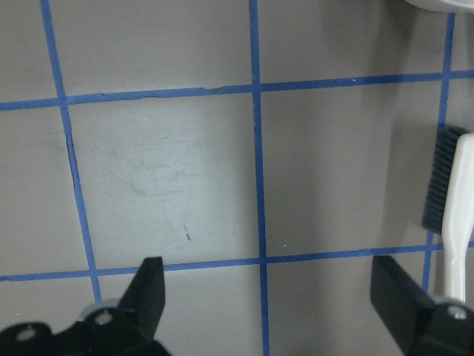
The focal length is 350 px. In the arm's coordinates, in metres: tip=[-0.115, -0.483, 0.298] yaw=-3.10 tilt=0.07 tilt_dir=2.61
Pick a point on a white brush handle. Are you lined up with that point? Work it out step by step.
White brush handle: pixel (458, 216)
Where the gripper would land: (242, 151)
Gap right in the picture ≈ 0.265 m
Gap up in the picture ≈ -0.081 m
Picture right, in the arm's axes = (cos(yaw), sin(yaw)) = (cos(-3.10), sin(-3.10)) = (-0.999, -0.042)
Picture up, in the arm's axes = (-sin(yaw), cos(yaw)) = (0.042, -0.999)
Move = gap right · picture right + gap up · picture up = 0.265 · (-0.999, -0.042) + (-0.081) · (0.042, -0.999) = (-0.268, 0.070) m
New position = tip + move = (-0.115, -0.483) + (-0.268, 0.070) = (-0.383, -0.413) m
Length of the move = √((-0.268)² + 0.070²) = 0.277 m
Lined up (within 0.02 m)? 0.277 ≥ 0.02, so no
